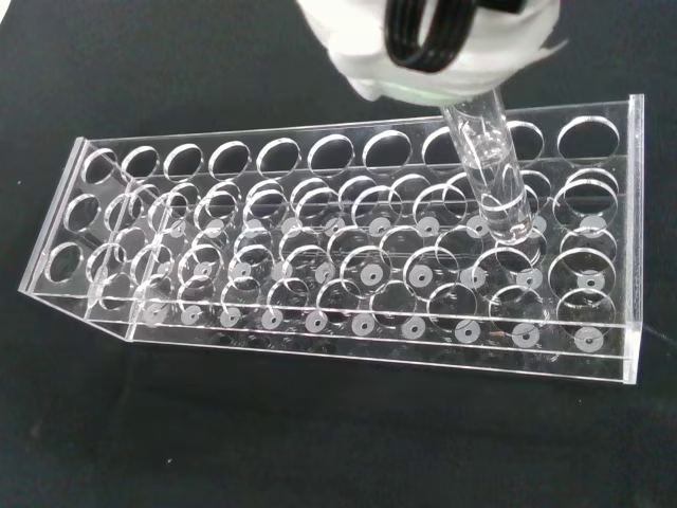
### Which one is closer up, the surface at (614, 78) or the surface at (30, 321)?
the surface at (614, 78)

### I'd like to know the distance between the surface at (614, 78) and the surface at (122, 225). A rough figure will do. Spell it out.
twenty-four centimetres

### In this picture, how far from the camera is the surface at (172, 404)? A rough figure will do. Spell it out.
thirty-two centimetres

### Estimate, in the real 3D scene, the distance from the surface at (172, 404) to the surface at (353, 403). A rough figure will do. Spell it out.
nine centimetres

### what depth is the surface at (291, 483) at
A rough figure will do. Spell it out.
twenty-eight centimetres

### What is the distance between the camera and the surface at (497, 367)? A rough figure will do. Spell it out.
twenty-seven centimetres

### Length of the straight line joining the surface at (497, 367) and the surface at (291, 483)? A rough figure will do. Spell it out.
ten centimetres

